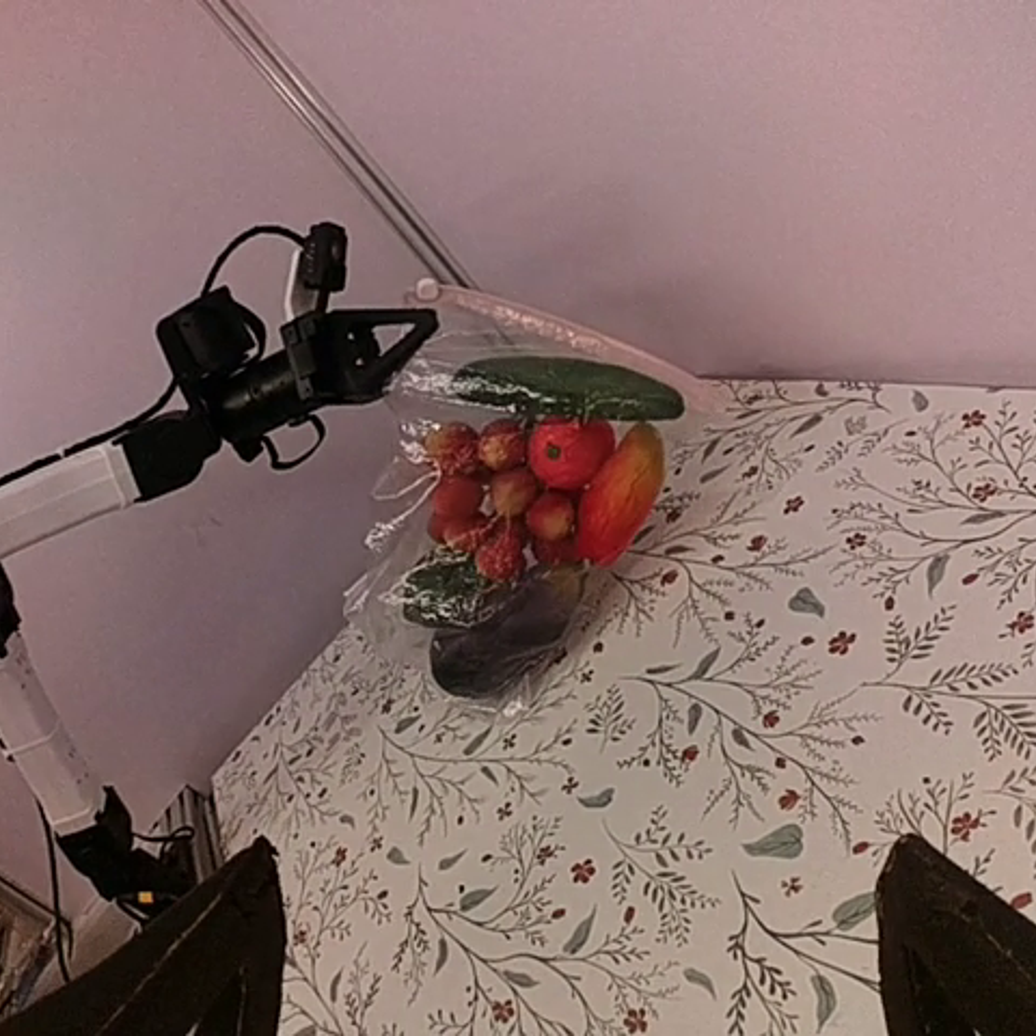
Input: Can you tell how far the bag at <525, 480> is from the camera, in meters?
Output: 0.53m
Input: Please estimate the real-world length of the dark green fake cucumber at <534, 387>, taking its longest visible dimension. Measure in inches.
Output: 6in
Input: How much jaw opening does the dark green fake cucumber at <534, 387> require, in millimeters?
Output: 39mm
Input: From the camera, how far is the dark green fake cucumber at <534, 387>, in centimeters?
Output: 50cm
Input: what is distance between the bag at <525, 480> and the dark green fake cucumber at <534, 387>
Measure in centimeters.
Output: 7cm
